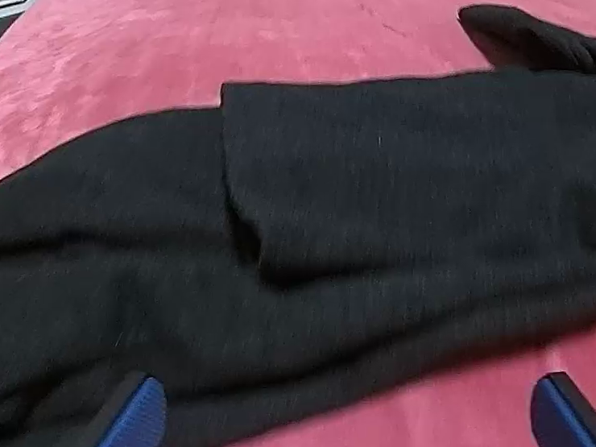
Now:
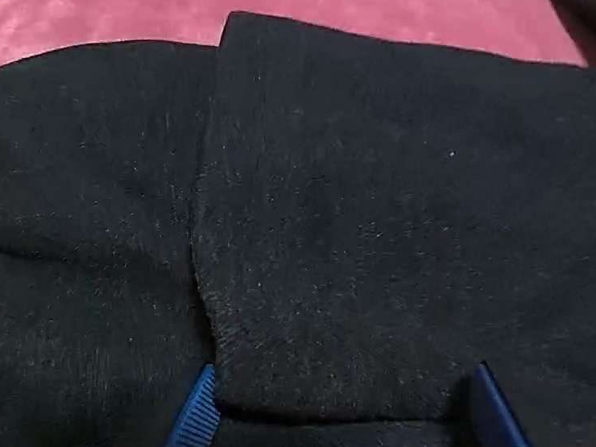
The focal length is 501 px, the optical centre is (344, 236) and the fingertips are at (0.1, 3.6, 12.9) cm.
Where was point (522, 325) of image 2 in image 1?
[447, 227]
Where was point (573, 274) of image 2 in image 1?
[480, 194]
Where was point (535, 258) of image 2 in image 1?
[453, 189]
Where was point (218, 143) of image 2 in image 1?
[234, 157]
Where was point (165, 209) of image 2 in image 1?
[207, 197]
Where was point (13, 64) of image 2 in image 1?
[71, 140]
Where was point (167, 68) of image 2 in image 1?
[190, 121]
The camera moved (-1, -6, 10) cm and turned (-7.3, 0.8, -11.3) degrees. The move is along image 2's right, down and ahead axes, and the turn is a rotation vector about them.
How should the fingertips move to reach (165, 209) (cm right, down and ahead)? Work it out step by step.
Same point in image 1: (207, 197)
Lens distortion: small
With the camera's turn undone = (207, 197) rotated by (7.3, -0.8, 11.3) degrees = (213, 104)
Disparity in y = 104 - 209 = -105 px
Pixels from centre = 104 - 236 = -132 px
Depth = (focal length * move down - pixels from centre * move ahead) / disparity = (501 * (-6) - (-132) * 10) / (-105) = (-3006 - (-1320)) / (-105) = -1686 / (-105) = 16.1 cm
Right of the camera ≈ -6.0 cm
Down from the camera ≈ -0.9 cm
From the fingertips = (right, down, depth) - fingertips = (-6.0, -0.9, 16.1) - (0.1, 3.6, 12.9) = (-6.1, -4.5, 3.2) cm
Between the fingers? no
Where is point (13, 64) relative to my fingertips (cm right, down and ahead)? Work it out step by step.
Same point in image 1: (71, 140)
Lens distortion: too large to triangulate
Depth ≈ 16.7 cm
Right of the camera ≈ -13.9 cm
Down from the camera ≈ -7.2 cm
From the fingertips = (right, down, depth) - fingertips = (-13.9, -7.2, 16.7) - (0.1, 3.6, 12.9) = (-14.0, -10.8, 3.8) cm
Between the fingers? no
